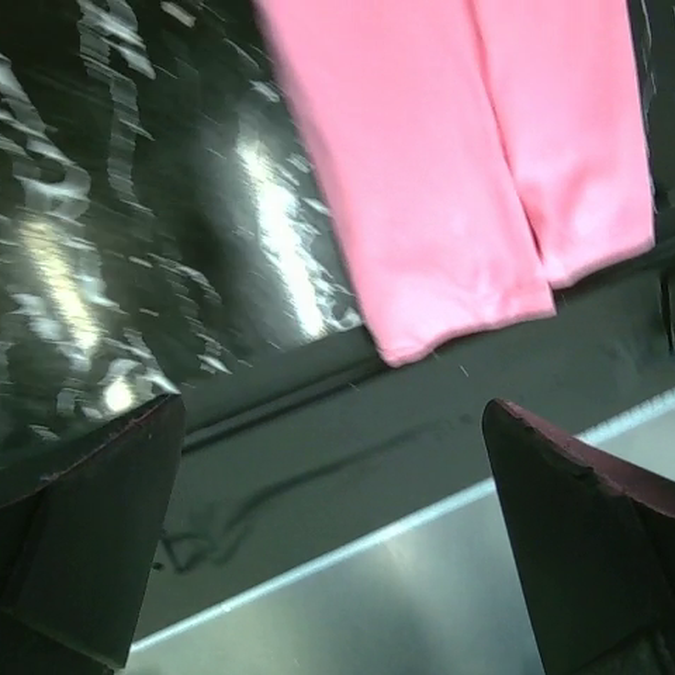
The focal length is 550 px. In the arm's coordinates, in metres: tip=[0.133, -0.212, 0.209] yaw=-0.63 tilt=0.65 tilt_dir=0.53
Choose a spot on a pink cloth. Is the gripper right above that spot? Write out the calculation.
Pink cloth: pixel (474, 139)
Where the gripper would land: (240, 287)
Error right in the picture ≈ 0.147 m
Error up in the picture ≈ 0.090 m
Picture right, in the arm's axes = (cos(yaw), sin(yaw)) = (cos(-0.63), sin(-0.63)) = (0.808, -0.589)
Picture up, in the arm's axes = (-sin(yaw), cos(yaw)) = (0.589, 0.808)
Move = error right × picture right + error up × picture up = 0.147 × (0.808, -0.589) + 0.090 × (0.589, 0.808) = (0.172, -0.014) m
Target = tip + move = (0.133, -0.212) + (0.172, -0.014) = (0.305, -0.226) m
Length of the move = √(0.172² + (-0.014)²) = 0.173 m
Lined up (within 0.02 m)? 0.173 ≥ 0.02, so no
